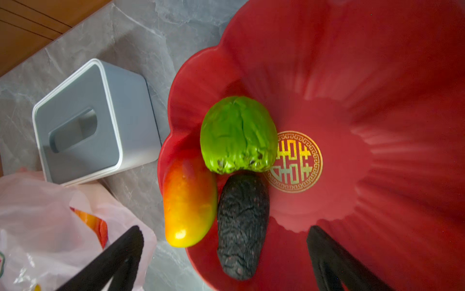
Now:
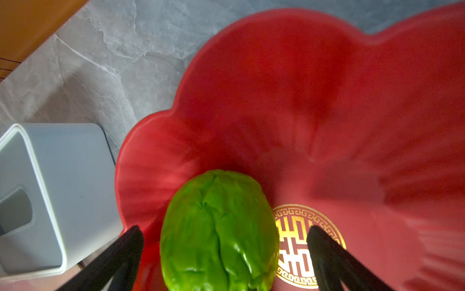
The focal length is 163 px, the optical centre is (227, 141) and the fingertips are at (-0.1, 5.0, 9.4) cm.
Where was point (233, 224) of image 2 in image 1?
[251, 114]
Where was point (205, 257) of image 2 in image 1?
[234, 128]
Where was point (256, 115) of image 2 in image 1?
[270, 63]
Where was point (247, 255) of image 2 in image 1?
[259, 132]
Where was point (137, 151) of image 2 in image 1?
[188, 78]
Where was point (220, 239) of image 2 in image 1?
[243, 120]
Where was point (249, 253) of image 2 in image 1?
[260, 131]
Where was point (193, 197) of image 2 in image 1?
[226, 101]
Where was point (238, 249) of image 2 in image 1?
[254, 128]
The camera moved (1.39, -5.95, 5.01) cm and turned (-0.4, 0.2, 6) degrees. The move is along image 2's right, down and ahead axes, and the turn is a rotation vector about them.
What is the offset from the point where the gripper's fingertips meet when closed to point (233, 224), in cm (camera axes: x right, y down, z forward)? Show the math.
In image 1: (251, 114)
Lens distortion: small
Without the rotation = (251, 114) rotated by (0.4, -0.2, -6) degrees = (247, 111)
Parallax in y = 111 - 224 = -113 px
Pixels from centre = 111 - 141 = -30 px
Depth = (focal length · move down - pixels from centre · move ahead) / parallax = (163 · (-5.95) - (-30) · 5.01) / (-113) = (-969.85 - (-150.3)) / (-113) = -819.55 / (-113) = 7.3 cm
Right of the camera ≈ 0.3 cm
Down from the camera ≈ 3.5 cm
Offset = (right, down, depth) - fingertips = (0.3, 3.5, 7.3) - (-0.1, 5.0, 9.4) = (0.4, -1.5, -2.1) cm
Between the fingers? no
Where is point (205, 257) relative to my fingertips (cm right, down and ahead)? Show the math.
In image 1: (234, 128)
Lens distortion: small
Without the rotation = (234, 128) rotated by (0.4, -0.2, -6) degrees = (232, 126)
Parallax in y = 126 - 257 = -131 px
Pixels from centre = 126 - 141 = -15 px
Depth = (focal length · move down - pixels from centre · move ahead) / parallax = (163 · (-5.95) - (-15) · 5.01) / (-131) = (-969.85 - (-75.15)) / (-131) = -894.7 / (-131) = 6.8 cm
Right of the camera ≈ -0.9 cm
Down from the camera ≈ 4.6 cm
Offset = (right, down, depth) - fingertips = (-0.9, 4.6, 6.8) - (-0.1, 5.0, 9.4) = (-0.8, -0.4, -2.6) cm
Between the fingers? maybe
